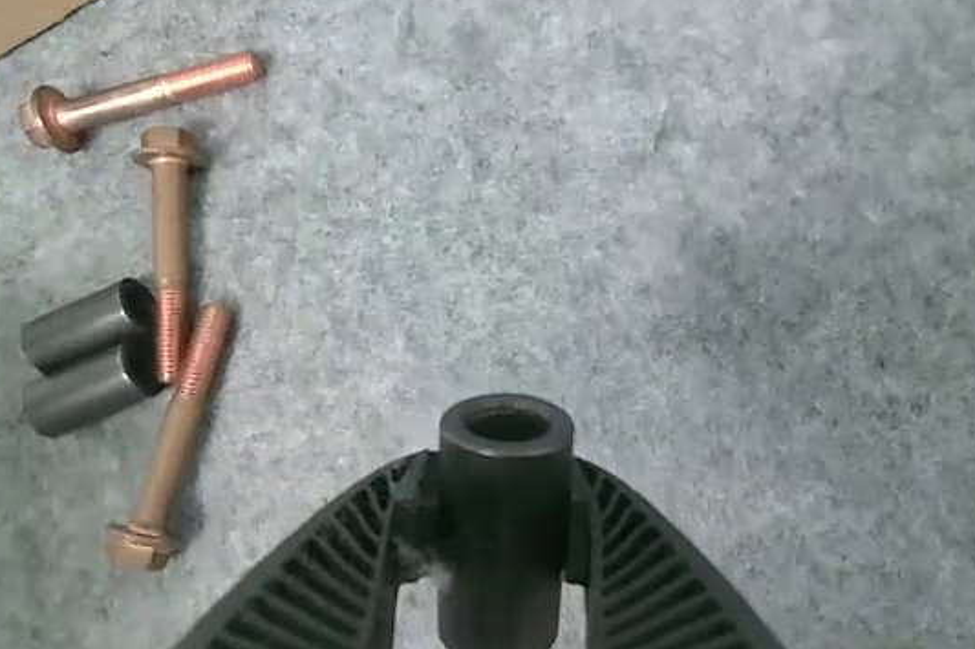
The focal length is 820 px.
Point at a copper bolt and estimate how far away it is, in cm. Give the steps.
Pixel: (53, 119)
Edge pixels: (23, 124), (226, 90)
Size in the image = √((226 - 23)² + (124 - 90)²) = 206 px
Real size ≈ 6.1 cm
Depth = focal length × real size / size in the image = 820 × 6.1 / 206 = 24.3 cm
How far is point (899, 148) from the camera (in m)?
0.21
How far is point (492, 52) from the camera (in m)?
0.24
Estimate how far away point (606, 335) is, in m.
0.22
